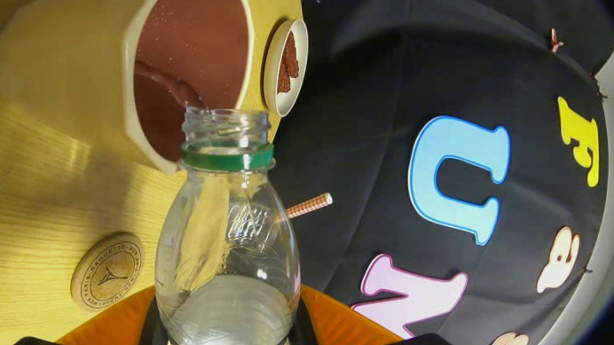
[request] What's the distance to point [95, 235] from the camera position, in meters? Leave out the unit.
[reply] 0.165
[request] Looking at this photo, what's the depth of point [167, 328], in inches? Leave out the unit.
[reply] 3.7
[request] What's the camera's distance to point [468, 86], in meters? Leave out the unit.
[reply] 0.715
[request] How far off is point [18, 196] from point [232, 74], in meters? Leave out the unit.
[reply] 0.133
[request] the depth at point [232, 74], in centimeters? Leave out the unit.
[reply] 11.3
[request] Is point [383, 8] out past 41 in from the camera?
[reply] No.
